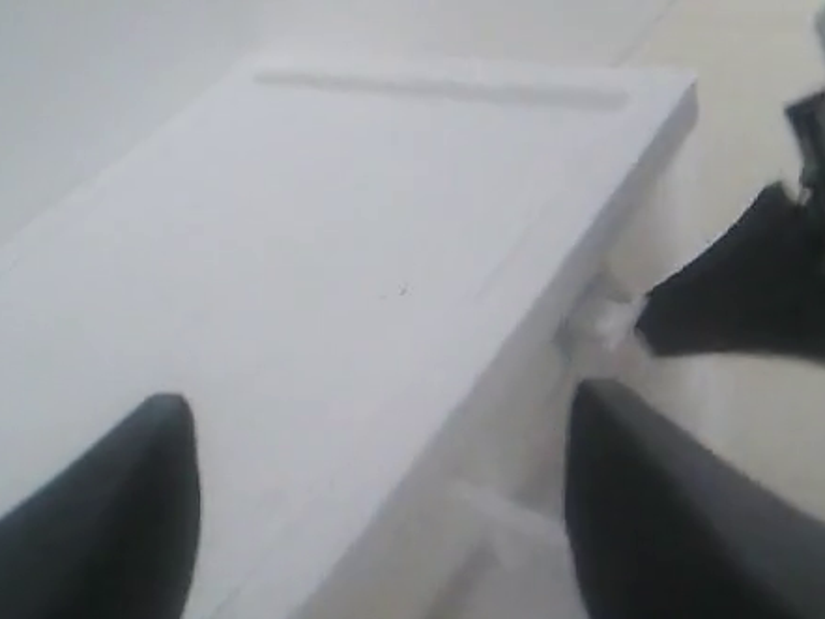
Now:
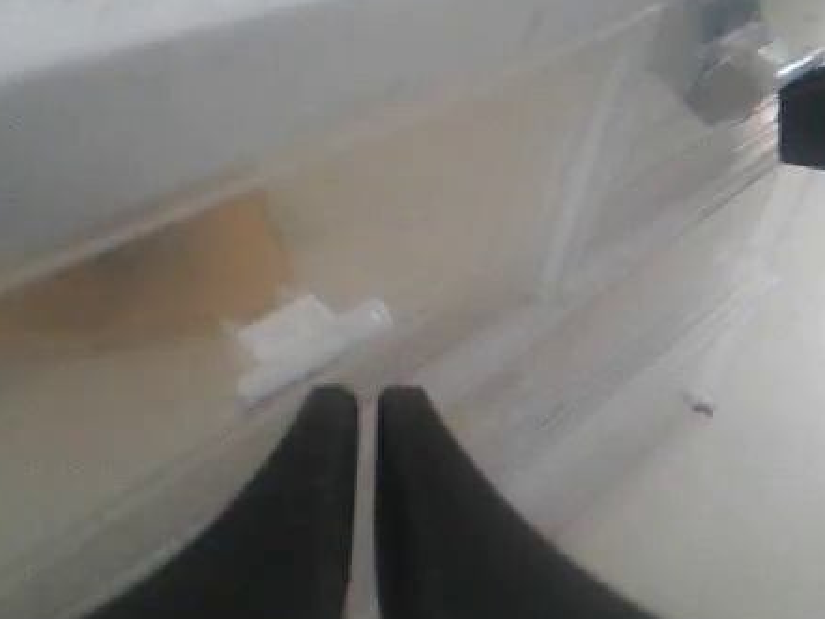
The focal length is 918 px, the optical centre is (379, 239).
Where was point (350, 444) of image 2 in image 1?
on the gripper
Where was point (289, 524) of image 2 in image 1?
on the gripper
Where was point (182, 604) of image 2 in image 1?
on the gripper
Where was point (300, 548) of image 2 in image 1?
on the gripper
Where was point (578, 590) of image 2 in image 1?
on the gripper
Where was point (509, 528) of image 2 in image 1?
on the gripper
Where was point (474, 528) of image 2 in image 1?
on the gripper
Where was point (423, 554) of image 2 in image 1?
on the gripper
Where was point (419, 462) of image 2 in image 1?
on the gripper
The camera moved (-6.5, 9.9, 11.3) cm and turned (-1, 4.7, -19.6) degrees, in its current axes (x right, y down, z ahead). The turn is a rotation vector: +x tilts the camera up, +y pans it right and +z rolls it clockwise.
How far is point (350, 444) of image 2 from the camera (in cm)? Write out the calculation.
Match in image 1: it moves with the camera, so can't triangulate
Depth by eye ≈ 9.7 cm
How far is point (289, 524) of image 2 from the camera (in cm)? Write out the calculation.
Match in image 1: it moves with the camera, so can't triangulate
Depth by eye ≈ 8.1 cm
